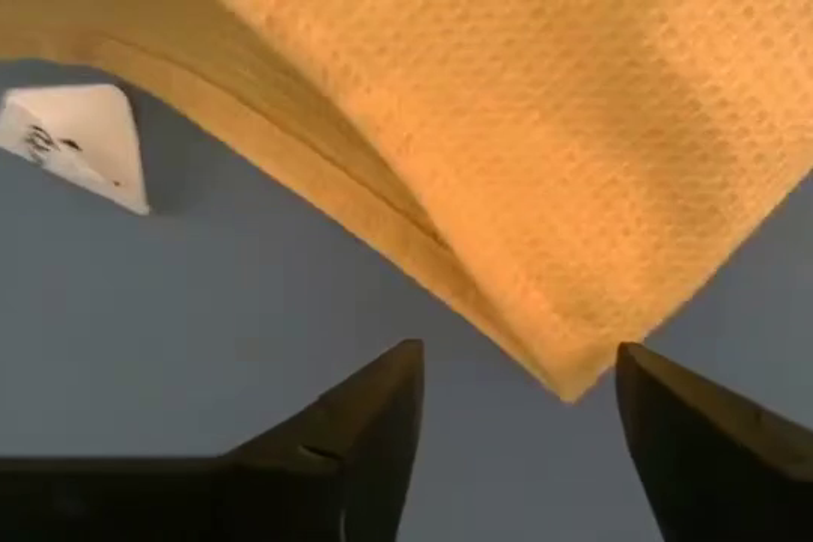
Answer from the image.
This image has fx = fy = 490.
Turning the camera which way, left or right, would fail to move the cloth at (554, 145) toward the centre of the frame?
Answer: left
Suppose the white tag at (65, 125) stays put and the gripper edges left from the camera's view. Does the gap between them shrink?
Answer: yes
